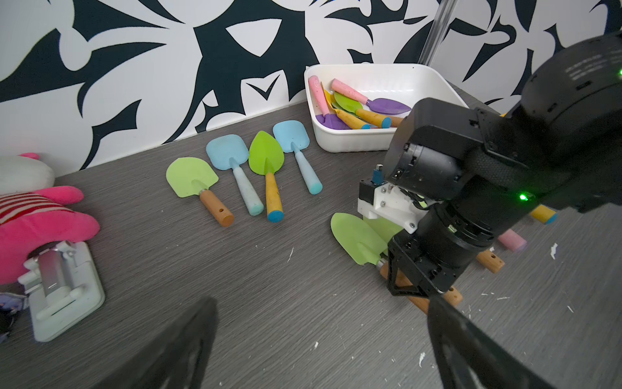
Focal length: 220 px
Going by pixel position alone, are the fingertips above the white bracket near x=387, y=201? no
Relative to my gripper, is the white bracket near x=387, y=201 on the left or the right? right
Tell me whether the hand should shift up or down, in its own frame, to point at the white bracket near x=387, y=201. down
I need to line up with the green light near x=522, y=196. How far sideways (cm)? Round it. 15 to the right
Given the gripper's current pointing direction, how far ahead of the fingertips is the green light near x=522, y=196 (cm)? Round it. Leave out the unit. 7
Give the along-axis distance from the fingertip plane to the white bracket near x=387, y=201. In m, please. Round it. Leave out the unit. 0.18
